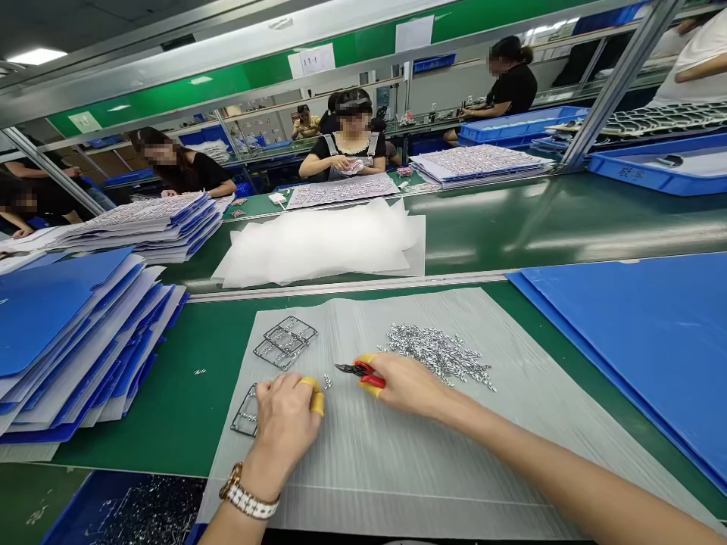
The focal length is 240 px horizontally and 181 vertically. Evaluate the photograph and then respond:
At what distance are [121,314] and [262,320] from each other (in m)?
0.279

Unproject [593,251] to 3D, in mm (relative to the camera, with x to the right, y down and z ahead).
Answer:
(1002, -127, 1330)

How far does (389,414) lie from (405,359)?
120 millimetres

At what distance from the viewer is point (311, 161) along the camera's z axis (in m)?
1.213

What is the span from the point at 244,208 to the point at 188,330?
98.5cm

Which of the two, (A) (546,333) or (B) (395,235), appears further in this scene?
(B) (395,235)

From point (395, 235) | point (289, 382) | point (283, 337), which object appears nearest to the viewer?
point (289, 382)

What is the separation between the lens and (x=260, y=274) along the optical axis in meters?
0.644

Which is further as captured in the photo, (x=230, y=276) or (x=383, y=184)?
(x=383, y=184)

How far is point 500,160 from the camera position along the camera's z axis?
113.3 centimetres

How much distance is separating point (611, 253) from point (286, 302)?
1.531 m

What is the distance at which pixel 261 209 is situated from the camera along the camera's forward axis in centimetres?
112.2

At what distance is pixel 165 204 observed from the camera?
83.7 cm

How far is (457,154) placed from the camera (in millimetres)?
1265

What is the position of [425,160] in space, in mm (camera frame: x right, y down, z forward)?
(293, -745, 1265)

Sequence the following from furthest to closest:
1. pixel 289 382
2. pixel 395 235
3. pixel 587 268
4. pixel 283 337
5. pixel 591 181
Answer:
pixel 591 181 > pixel 395 235 > pixel 587 268 > pixel 283 337 > pixel 289 382

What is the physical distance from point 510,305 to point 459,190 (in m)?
0.815

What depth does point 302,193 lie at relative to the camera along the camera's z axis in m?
1.191

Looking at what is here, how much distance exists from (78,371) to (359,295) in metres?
0.520

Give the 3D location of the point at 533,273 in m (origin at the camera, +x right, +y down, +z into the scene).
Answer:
(0.345, 0.002, 0.594)

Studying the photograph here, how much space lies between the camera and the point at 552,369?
438 millimetres

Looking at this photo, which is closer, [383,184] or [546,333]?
[546,333]

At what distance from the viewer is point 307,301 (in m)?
0.543
